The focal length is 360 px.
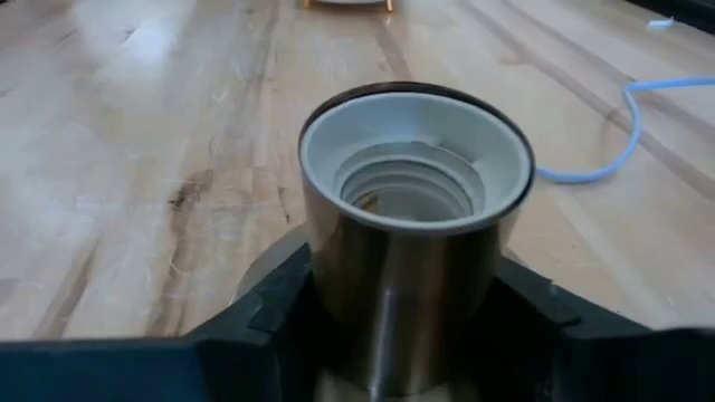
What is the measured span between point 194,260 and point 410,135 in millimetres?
106

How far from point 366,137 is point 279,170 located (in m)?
0.12

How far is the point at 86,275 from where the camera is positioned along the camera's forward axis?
0.14m

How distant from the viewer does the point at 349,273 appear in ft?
0.20

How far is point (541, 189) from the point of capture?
175mm

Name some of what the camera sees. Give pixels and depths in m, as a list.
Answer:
- socket (411,191): 0.075 m

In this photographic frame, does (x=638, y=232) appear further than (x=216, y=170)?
No

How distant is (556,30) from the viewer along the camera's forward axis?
0.35m

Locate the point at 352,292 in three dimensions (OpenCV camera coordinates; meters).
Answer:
(-0.001, 0.016, 0.064)

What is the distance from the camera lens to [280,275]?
0.268 ft

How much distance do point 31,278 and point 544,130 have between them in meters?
0.25

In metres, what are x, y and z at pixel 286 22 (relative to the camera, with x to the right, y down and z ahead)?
(-0.068, -0.176, 0.357)

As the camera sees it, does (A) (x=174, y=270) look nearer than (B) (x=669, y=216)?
Yes

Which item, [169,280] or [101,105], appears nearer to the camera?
[169,280]

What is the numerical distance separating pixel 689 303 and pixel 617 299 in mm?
25

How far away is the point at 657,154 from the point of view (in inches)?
7.77

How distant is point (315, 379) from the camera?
0.09 meters

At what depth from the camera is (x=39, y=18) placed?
0.36 meters
